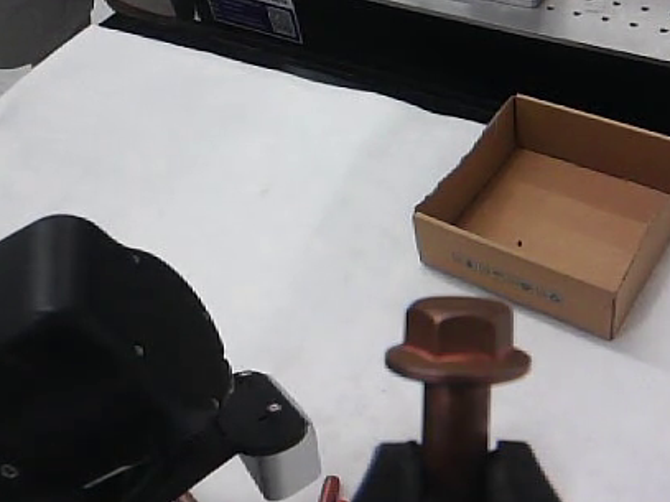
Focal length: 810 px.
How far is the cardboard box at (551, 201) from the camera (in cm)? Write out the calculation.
Real span ≈ 15.4 cm
Opposite edges: (458, 165), (663, 246)
Span in the image = sqrt((663 - 458)^2 + (246 - 165)^2) = 220 px
Depth = focal length * real span / span in the image = 810 * 15.4 / 220 = 56.7 cm
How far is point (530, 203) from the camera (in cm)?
60.5
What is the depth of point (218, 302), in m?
0.577
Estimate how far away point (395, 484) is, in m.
0.098
